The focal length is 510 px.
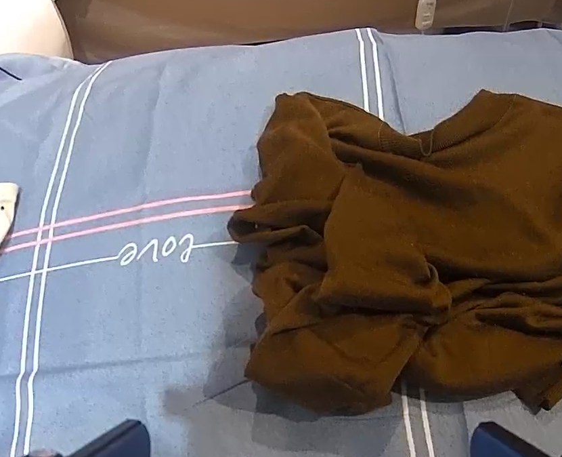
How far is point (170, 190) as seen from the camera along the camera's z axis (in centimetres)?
42.4

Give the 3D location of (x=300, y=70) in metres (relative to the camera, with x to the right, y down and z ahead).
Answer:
(0.018, -0.152, 0.479)

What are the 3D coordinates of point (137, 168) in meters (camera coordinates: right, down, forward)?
(-0.126, -0.055, 0.439)

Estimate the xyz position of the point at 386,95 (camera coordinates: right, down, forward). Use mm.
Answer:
(94, -123, 455)

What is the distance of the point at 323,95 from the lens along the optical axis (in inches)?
18.11

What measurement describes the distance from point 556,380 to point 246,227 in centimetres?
25.3

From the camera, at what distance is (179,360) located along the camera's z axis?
0.353 m

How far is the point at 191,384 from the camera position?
34.4cm

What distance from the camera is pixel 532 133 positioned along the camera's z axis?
1.368 ft

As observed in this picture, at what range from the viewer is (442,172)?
39.0cm

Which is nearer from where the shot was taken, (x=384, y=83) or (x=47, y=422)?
(x=47, y=422)

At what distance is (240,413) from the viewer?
1.089 feet

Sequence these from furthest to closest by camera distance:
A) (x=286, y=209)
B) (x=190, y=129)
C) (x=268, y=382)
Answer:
(x=190, y=129), (x=286, y=209), (x=268, y=382)

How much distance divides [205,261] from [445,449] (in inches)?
8.77

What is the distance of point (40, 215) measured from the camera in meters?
0.428

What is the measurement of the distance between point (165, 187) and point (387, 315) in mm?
215

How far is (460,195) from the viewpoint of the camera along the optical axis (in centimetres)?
38.5

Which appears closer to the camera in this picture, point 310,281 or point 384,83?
point 310,281

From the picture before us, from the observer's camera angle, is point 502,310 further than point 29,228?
No

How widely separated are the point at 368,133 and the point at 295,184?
83mm

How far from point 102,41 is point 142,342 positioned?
1007mm

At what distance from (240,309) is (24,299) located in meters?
0.186

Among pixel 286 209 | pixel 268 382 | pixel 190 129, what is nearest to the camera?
pixel 268 382
